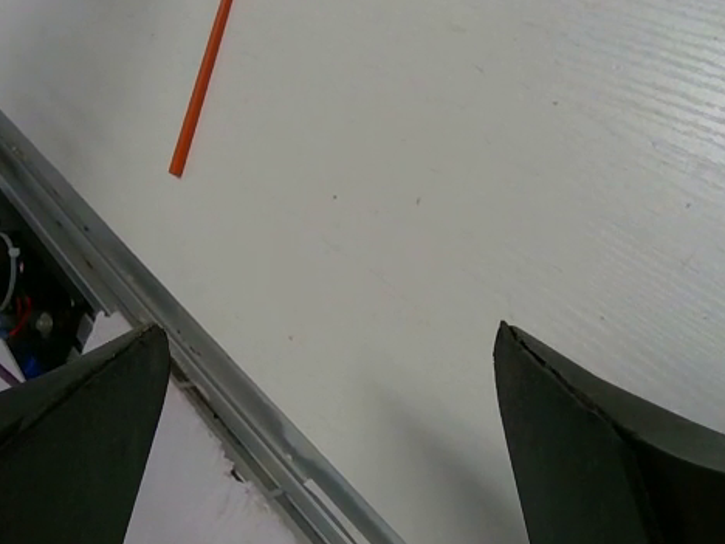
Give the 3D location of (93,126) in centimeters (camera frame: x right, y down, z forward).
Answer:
(-20.3, -11.0, 45.3)

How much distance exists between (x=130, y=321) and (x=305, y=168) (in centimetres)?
17.8

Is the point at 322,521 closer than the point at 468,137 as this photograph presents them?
No

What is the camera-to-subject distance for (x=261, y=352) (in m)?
0.333

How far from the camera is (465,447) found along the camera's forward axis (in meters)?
0.257

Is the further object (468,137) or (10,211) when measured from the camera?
(10,211)

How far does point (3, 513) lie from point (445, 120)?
233 mm

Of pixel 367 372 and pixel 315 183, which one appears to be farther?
pixel 315 183

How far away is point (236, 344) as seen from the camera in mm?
346

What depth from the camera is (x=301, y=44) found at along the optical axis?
0.328 meters

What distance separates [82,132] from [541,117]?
1.191ft

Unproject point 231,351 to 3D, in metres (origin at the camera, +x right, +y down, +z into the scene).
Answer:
(-0.075, 0.045, 0.347)

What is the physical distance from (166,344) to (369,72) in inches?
7.75

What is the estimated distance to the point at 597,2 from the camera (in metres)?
0.234

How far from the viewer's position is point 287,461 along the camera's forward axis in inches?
12.87

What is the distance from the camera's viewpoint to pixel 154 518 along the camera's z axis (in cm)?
37.4

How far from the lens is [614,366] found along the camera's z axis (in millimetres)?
223

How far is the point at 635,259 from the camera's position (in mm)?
220

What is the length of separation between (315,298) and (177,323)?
11.8 centimetres

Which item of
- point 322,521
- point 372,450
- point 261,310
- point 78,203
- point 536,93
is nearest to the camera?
point 536,93

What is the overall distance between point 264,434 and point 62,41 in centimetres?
37.3

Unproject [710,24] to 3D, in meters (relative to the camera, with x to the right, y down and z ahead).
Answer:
(0.121, -0.086, 0.210)

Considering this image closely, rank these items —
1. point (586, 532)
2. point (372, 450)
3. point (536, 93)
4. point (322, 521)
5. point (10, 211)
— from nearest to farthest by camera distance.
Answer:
point (586, 532)
point (536, 93)
point (372, 450)
point (322, 521)
point (10, 211)
